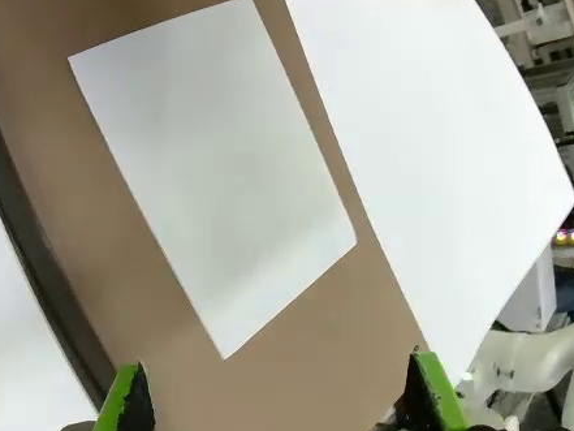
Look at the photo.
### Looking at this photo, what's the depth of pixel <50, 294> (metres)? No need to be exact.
0.31 m

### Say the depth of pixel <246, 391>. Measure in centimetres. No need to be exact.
43 cm

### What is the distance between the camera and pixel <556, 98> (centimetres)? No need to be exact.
184 cm

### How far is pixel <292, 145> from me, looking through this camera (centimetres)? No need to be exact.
49 cm

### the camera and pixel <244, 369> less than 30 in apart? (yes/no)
Yes

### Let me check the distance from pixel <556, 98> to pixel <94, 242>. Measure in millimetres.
2105 mm

